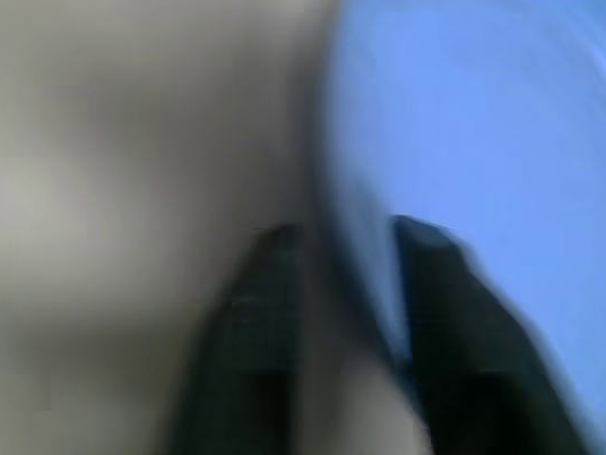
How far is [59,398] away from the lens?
0.261 ft

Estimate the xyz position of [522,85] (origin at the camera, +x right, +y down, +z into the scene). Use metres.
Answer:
(0.084, -0.054, 0.169)

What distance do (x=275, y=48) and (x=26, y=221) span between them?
0.077 meters

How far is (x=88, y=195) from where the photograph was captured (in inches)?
3.57

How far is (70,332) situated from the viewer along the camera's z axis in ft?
0.273

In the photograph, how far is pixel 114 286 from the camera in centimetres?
8.9

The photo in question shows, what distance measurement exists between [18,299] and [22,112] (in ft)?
0.122

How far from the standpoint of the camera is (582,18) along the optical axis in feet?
0.616

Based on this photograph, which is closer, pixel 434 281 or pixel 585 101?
pixel 434 281

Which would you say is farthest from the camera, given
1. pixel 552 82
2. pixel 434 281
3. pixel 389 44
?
pixel 552 82

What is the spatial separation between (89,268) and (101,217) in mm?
11

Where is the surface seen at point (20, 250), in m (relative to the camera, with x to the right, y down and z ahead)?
(-0.052, 0.004, 0.082)

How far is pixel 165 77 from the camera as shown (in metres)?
0.105

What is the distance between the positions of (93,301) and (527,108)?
6.35 inches

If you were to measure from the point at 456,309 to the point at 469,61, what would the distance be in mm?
117

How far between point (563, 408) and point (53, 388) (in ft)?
0.269

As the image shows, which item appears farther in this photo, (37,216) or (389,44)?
(389,44)

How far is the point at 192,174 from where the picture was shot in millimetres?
103

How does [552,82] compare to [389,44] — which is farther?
[552,82]

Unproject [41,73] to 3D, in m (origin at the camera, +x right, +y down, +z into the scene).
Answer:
(-0.055, -0.032, 0.091)

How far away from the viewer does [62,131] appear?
91mm

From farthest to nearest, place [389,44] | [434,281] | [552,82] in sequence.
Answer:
1. [552,82]
2. [389,44]
3. [434,281]

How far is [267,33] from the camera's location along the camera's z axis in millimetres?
123
